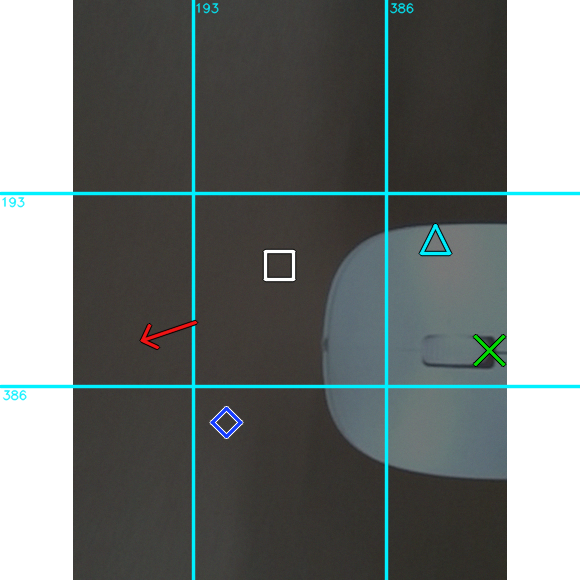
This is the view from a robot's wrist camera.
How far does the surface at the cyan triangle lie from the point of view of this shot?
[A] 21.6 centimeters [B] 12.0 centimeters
B
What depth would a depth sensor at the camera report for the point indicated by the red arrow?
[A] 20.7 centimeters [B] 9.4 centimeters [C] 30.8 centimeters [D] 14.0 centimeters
A
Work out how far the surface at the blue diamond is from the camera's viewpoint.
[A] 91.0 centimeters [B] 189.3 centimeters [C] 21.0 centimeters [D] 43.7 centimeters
C
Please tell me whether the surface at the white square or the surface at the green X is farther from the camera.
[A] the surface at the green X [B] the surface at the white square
B
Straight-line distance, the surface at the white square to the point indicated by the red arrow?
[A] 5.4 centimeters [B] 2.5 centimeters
A
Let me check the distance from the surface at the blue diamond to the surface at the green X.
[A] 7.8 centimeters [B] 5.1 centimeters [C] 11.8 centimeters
C
